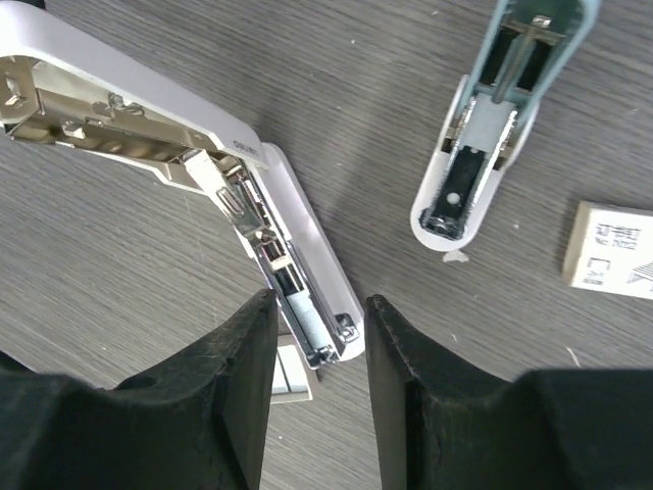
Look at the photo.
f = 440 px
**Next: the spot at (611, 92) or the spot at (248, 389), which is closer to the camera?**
The spot at (248, 389) sits closer.

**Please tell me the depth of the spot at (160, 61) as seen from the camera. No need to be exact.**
I'd estimate 201 millimetres.

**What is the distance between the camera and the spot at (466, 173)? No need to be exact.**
Approximately 160 millimetres.

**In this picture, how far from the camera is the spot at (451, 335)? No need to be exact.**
That's 196 millimetres.

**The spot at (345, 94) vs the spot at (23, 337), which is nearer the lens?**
The spot at (345, 94) is in front.

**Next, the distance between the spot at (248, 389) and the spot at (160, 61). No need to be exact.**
My estimate is 168 millimetres.

